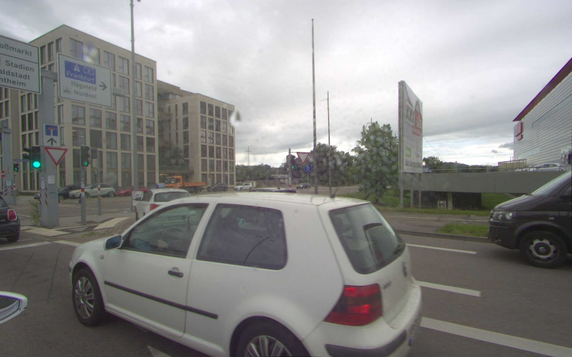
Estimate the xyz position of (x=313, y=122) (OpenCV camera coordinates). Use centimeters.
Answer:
(173, -377, 1852)

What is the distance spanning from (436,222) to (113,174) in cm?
5799

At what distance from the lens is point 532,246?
18.2ft

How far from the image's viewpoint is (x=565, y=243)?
17.1 ft

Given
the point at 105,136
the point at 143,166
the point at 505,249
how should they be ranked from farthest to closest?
the point at 143,166 > the point at 105,136 > the point at 505,249

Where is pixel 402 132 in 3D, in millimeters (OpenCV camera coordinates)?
(5618, -2393, 14105)

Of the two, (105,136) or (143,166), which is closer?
(105,136)

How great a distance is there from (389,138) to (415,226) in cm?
2147

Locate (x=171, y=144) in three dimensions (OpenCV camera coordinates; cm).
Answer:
(-3016, -1003, 7705)

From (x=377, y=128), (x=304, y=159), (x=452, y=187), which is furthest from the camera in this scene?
(x=377, y=128)

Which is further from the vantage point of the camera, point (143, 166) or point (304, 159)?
point (143, 166)

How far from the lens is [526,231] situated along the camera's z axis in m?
5.56

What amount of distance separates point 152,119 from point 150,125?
1312mm

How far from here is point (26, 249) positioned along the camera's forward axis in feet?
23.8

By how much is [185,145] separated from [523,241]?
76.7 meters

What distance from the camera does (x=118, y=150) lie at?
55.0m

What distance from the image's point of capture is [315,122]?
18535 mm

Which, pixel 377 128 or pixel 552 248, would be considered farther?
pixel 377 128

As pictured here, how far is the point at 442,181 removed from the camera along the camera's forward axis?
21058mm

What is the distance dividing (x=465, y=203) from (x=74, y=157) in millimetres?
56593

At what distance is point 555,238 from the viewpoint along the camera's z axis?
17.3 ft

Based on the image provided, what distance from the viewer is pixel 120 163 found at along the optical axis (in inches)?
2180

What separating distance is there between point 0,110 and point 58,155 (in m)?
70.9
